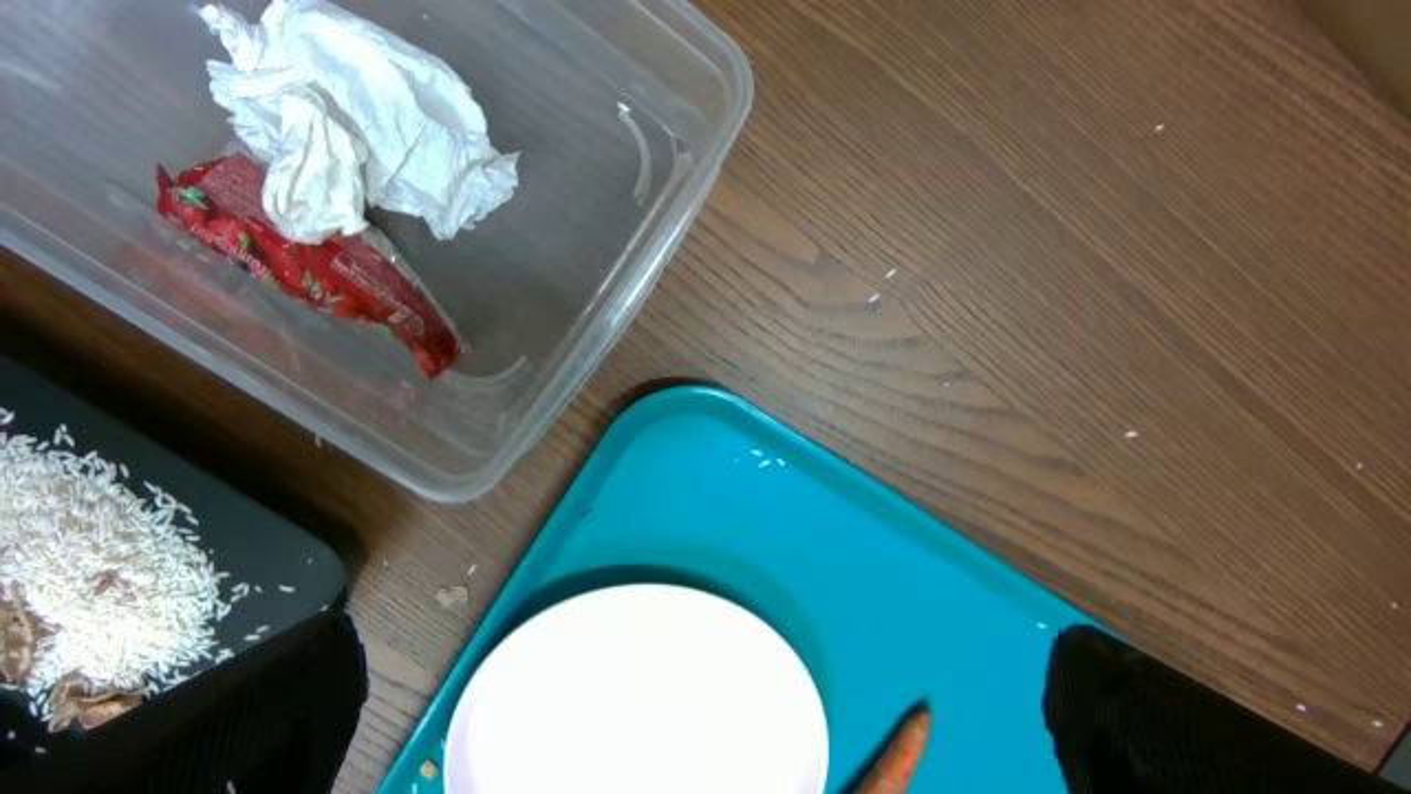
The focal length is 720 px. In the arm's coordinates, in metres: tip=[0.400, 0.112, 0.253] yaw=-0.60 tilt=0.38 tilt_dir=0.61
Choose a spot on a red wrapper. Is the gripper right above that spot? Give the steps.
Red wrapper: at (340, 274)
Going straight down, the gripper lands at: (630, 417)
Offset right in the picture ≈ -0.119 m
Offset up in the picture ≈ 0.063 m
Picture right, in the arm's axes = (cos(yaw), sin(yaw)) = (cos(-0.60), sin(-0.60)) = (0.825, -0.565)
Picture up, in the arm's axes = (-sin(yaw), cos(yaw)) = (0.565, 0.825)
Move = offset right × picture right + offset up × picture up = -0.119 × (0.825, -0.565) + 0.063 × (0.565, 0.825) = (-0.063, 0.119) m
New position = tip + move = (0.400, 0.112) + (-0.063, 0.119) = (0.337, 0.231) m
Distance to move = √((-0.063)² + 0.119²) = 0.135 m
Lined up (within 0.02 m)? 0.135 ≥ 0.02, so no
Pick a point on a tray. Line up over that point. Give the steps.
Tray: at (713, 506)
Going straight down, the gripper lands at: (630, 417)
Offset right in the picture ≈ 0.041 m
Offset up in the picture ≈ -0.046 m
Picture right, in the arm's axes = (cos(yaw), sin(yaw)) = (cos(-0.60), sin(-0.60)) = (0.825, -0.565)
Picture up, in the arm's axes = (-sin(yaw), cos(yaw)) = (0.565, 0.825)
Move = offset right × picture right + offset up × picture up = 0.041 × (0.825, -0.565) + (-0.046) × (0.565, 0.825) = (0.008, -0.061) m
New position = tip + move = (0.400, 0.112) + (0.008, -0.061) = (0.408, 0.051) m
Distance to move = √(0.008² + (-0.061)²) = 0.062 m
Lined up to begin with (within 0.02 m)? 0.062 ≥ 0.02, so no
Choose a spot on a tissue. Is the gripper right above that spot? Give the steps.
Tissue: at (356, 111)
Going straight down, the gripper lands at: (630, 417)
Offset right in the picture ≈ -0.109 m
Offset up in the picture ≈ 0.125 m
Picture right, in the arm's axes = (cos(yaw), sin(yaw)) = (cos(-0.60), sin(-0.60)) = (0.825, -0.565)
Picture up, in the arm's axes = (-sin(yaw), cos(yaw)) = (0.565, 0.825)
Move = offset right × picture right + offset up × picture up = -0.109 × (0.825, -0.565) + 0.125 × (0.565, 0.825) = (-0.019, 0.165) m
New position = tip + move = (0.400, 0.112) + (-0.019, 0.165) = (0.381, 0.277) m
Distance to move = √((-0.019)² + 0.165²) = 0.166 m
Lined up (within 0.02 m)? 0.166 ≥ 0.02, so no
